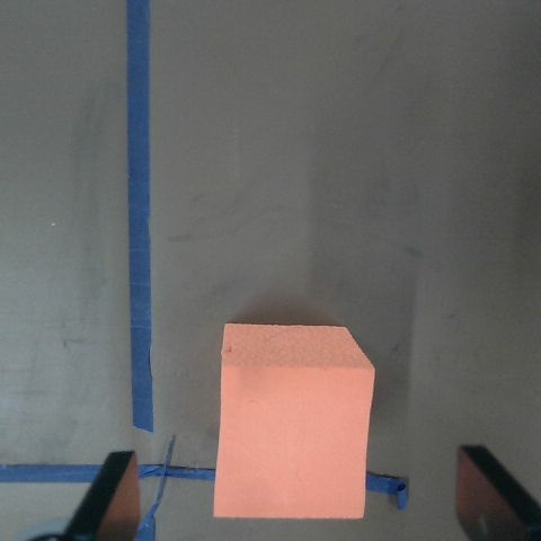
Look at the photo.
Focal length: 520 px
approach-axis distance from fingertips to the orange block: 35 mm
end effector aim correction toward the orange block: right: 3 mm, then up: 7 mm
